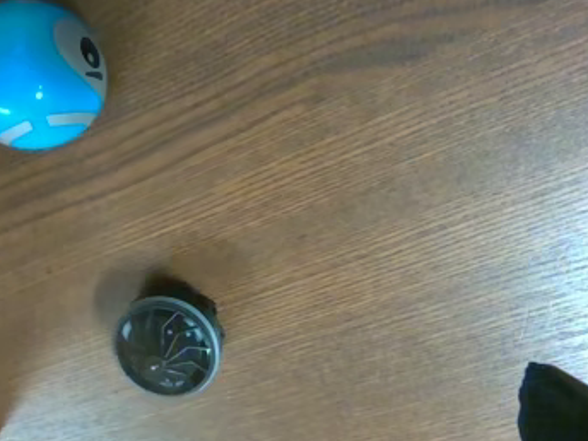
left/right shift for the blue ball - left by 0.07 metres
